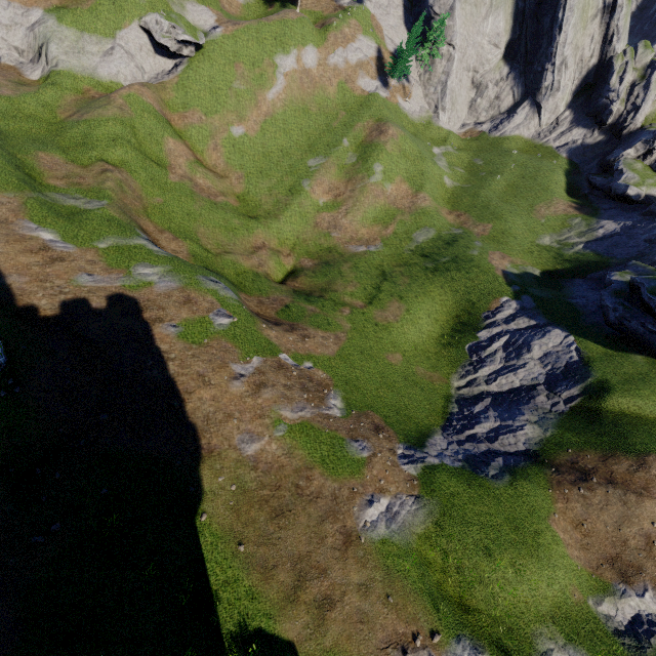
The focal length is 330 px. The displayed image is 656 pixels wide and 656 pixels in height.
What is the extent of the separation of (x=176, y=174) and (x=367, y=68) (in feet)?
127

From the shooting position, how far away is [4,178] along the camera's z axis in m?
25.7

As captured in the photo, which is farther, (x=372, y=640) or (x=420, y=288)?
(x=420, y=288)

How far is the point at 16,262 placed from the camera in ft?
70.2

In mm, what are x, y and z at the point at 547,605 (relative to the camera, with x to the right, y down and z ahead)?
(11312, 14265, 16875)

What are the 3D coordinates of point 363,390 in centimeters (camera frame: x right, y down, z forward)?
(295, 517, 2734)

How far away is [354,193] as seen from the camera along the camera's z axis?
46.7 m

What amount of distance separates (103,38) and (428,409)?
2248 inches

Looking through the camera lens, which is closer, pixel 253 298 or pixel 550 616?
pixel 550 616

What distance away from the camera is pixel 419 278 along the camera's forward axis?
40.3 m

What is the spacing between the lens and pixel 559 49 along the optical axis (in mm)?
54312

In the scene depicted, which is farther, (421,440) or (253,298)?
(253,298)

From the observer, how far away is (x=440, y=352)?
34.7m

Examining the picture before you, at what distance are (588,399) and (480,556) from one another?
17376 mm

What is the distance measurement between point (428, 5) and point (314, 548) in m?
78.9

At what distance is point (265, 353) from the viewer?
24.5m

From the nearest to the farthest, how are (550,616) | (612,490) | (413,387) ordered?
(550,616) < (612,490) < (413,387)

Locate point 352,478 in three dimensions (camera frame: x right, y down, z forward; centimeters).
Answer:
(140, 872, 1905)

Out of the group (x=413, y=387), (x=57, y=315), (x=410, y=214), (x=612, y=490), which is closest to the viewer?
(x=57, y=315)

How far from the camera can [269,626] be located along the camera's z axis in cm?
1313

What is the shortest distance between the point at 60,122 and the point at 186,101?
48.8 ft

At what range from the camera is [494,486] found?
20.9m

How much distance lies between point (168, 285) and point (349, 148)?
37.7m
